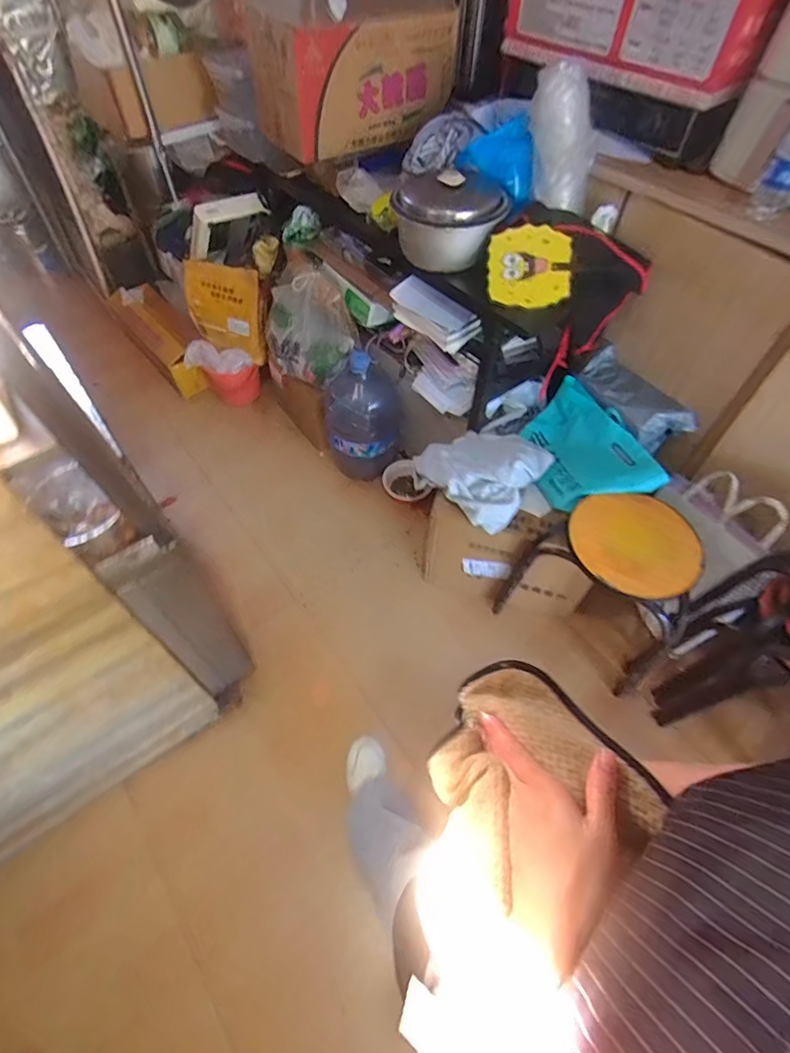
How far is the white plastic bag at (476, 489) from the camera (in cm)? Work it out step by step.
Endpoints: (426, 446), (519, 511)
Actual size: about 29.2 cm
Size in pixels = sqrt((519 - 426)^2 + (511 - 446)^2) = 113 px
Focal length: about 500 px
Depth = focal length * actual size / size in pixels = 500 * 29.2 / 113 = 129.2 cm
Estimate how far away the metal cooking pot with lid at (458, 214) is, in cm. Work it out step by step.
Endpoints: (391, 206), (510, 206)
Actual size: about 27.4 cm
Size in pixels = 510 - 391 = 119 px
Depth = focal length * actual size / size in pixels = 500 * 27.4 / 119 = 115.1 cm
